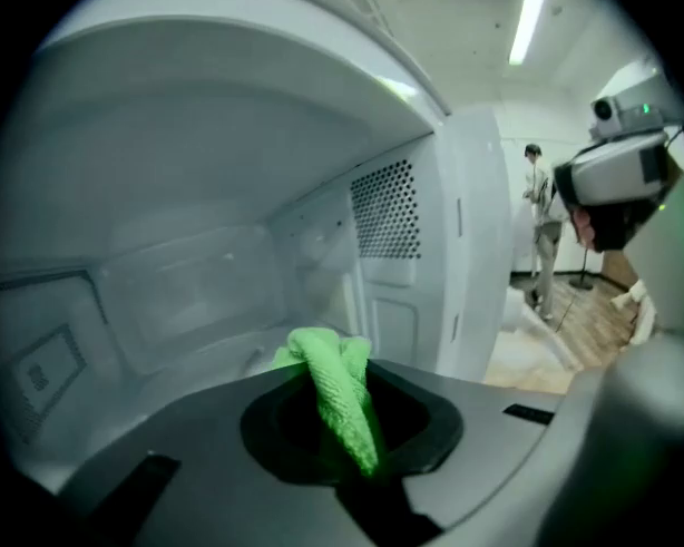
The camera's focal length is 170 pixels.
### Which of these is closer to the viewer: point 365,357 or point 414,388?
Point 414,388

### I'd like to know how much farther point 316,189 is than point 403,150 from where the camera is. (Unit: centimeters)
About 6.7 cm

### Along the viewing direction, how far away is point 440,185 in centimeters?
About 7.2 cm

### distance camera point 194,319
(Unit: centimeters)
About 20.3 cm

